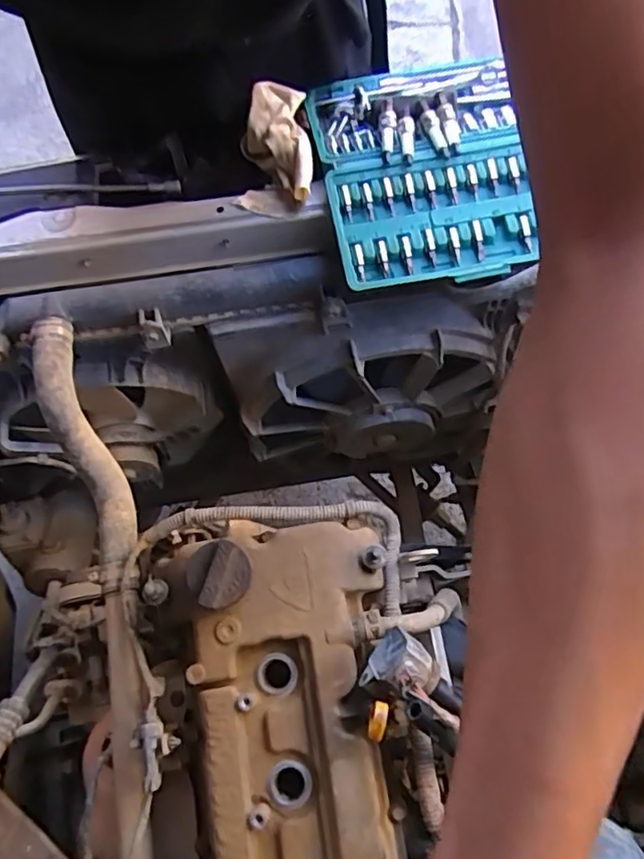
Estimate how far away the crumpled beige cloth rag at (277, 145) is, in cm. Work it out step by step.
Edges: (284, 85), (284, 206)
Physical size ≈ 11.6 cm
Size in pixels = 206 − 85 = 121 px
Focal length ≈ 610 px
Distance = focal length × physical size ÷ size in pixels = 610 × 11.6 ÷ 121 = 58.5 cm
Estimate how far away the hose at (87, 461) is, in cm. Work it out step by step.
Edges: (38, 321), (125, 567)
Physical size ≈ 24.6 cm
Size in pixels = √((125 − 38)² + (567 − 321)²) = 261 px
Distance = focal length × physical size ÷ size in pixels = 610 × 24.6 ÷ 261 = 57.5 cm
